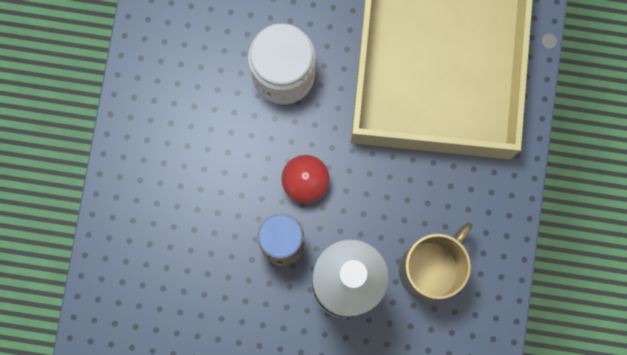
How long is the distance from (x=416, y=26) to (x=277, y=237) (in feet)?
1.260

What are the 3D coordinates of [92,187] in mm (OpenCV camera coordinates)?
(-307, 14, 1534)

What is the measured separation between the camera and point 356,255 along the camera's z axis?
49.29 inches

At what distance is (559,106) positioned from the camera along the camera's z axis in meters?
2.495

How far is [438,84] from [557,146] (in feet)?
3.289

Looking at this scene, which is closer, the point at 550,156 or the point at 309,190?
the point at 309,190

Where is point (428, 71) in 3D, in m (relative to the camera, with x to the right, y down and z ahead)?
(0.162, -0.150, 1.557)

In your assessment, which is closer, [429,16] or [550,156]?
[429,16]

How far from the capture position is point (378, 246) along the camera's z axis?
1525 millimetres

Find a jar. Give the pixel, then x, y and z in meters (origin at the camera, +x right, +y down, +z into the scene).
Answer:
(281, 239), at (-0.041, 0.079, 1.401)

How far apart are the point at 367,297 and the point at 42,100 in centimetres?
143.8

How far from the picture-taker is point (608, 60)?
2510mm

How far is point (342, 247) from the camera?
127.6 cm

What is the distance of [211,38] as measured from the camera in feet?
5.133

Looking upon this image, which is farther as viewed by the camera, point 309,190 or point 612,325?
point 612,325

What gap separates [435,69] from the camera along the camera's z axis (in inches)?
61.29

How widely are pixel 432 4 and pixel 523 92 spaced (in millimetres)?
195

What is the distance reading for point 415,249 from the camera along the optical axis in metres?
1.521
